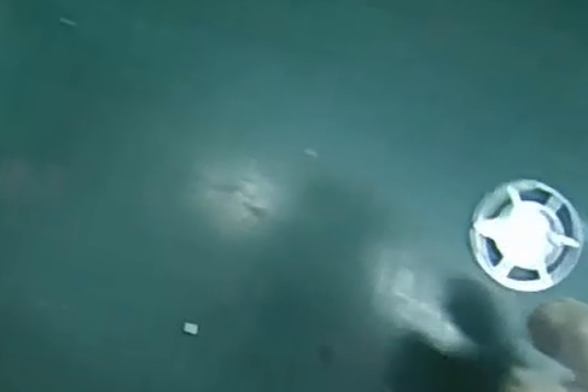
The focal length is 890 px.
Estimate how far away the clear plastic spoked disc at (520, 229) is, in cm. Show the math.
Endpoints: (468, 234), (587, 234)
Actual span ≈ 4.5 cm
Span in the image = 587 - 468 = 119 px
Distance = focal length · actual span / span in the image = 890 · 4.5 / 119 = 33.7 cm
